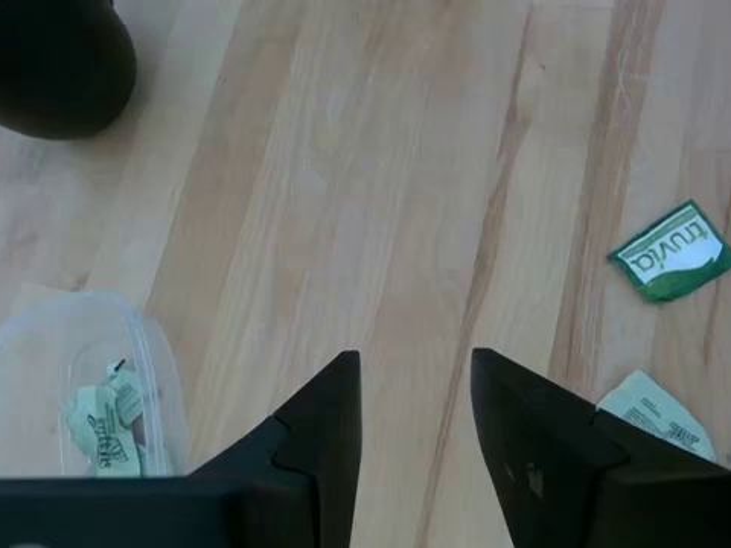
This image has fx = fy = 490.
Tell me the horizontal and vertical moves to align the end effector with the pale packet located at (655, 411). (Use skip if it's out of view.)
About 0.128 m right and 0.084 m down.
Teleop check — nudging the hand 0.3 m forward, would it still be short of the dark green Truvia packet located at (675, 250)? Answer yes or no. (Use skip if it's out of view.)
No
